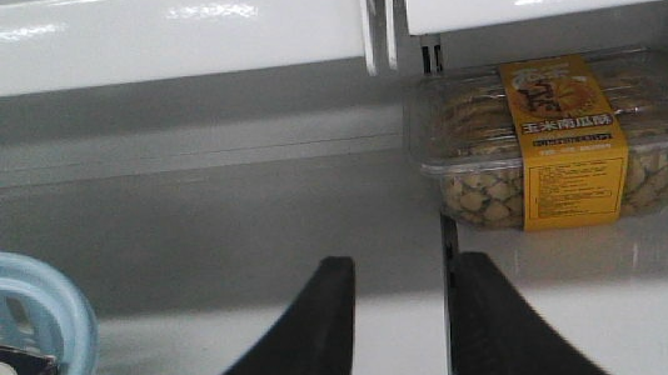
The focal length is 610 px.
1. Does the yellow label surpass 200 millimetres in width? (Y/N)
N
2. Guess how far the yellow label is from the lens. Report lengths in millimetres. Tell me briefly.
From the viewpoint of this photo, the yellow label is 455 millimetres away.
